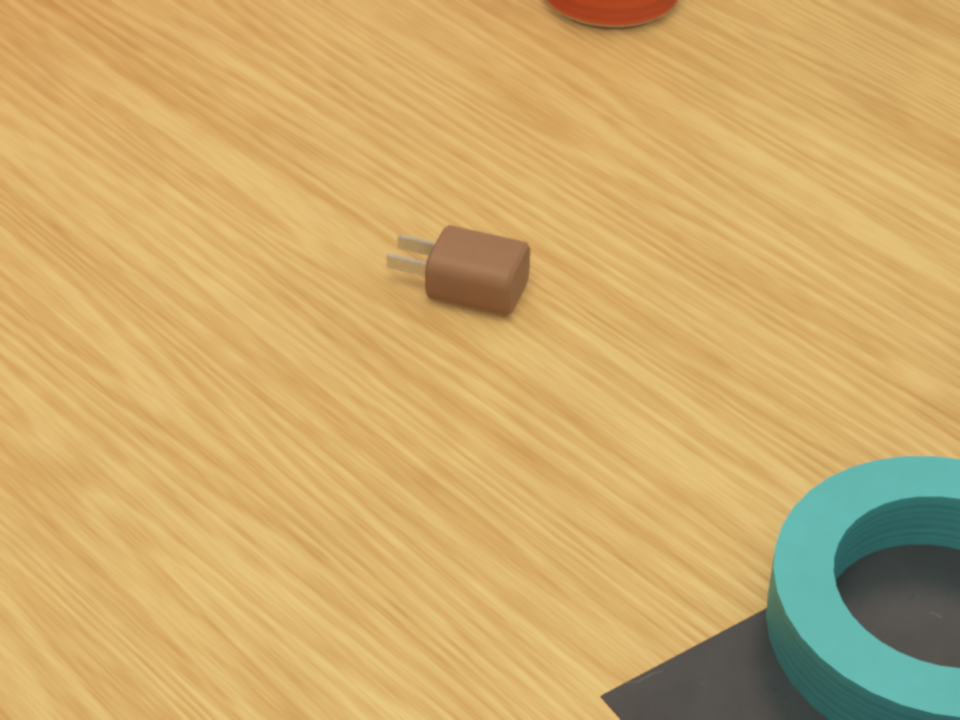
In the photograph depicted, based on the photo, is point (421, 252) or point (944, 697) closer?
point (944, 697)

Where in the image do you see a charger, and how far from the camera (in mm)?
[468, 268], 817 mm

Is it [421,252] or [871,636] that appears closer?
[871,636]

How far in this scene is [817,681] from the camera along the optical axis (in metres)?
0.678

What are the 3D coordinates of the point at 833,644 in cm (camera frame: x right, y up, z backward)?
(11.2, -9.1, -67.5)

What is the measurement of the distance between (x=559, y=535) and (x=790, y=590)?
9.0 cm

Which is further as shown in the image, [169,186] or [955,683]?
[169,186]

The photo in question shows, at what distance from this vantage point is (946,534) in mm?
736

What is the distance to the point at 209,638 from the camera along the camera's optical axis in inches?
27.75

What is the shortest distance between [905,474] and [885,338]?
0.338 feet

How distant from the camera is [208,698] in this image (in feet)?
2.251

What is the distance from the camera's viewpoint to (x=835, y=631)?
67.9 centimetres

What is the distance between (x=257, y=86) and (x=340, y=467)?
9.61 inches

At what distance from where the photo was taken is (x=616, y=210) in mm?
880

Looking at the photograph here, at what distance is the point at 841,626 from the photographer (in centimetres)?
68.0

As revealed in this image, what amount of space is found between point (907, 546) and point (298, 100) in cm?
35.1

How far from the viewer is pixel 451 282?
0.821 meters

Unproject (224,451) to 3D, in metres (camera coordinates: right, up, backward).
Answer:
(-0.093, -0.033, -0.771)
